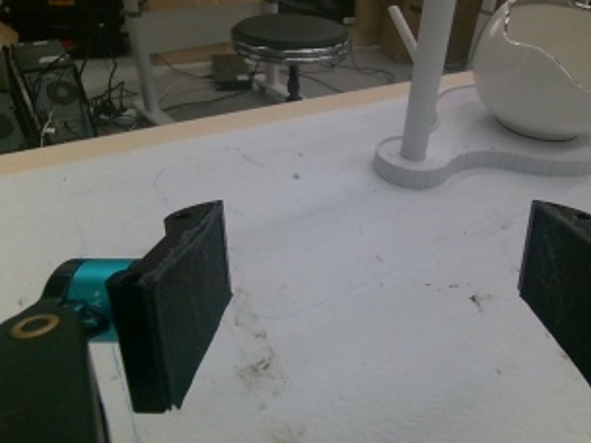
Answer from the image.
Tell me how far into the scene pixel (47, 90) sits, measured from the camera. 1418 millimetres
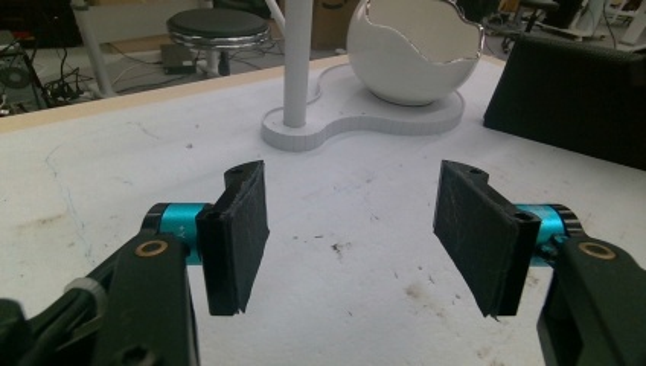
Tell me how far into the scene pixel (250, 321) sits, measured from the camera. 164 millimetres
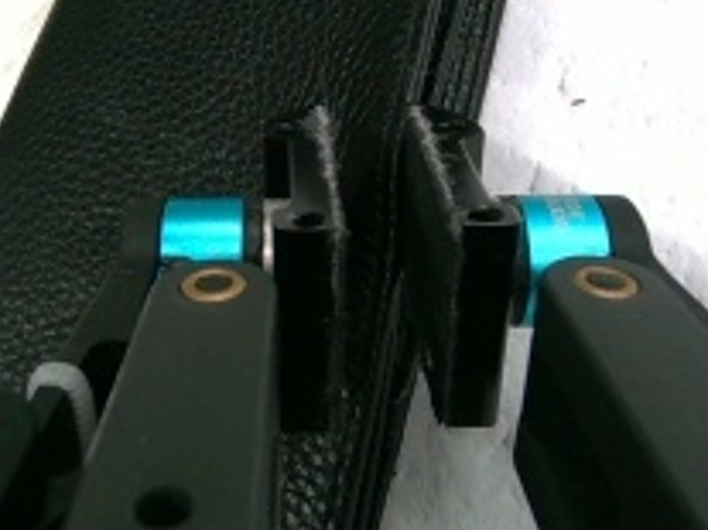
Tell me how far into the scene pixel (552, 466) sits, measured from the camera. 76 millimetres
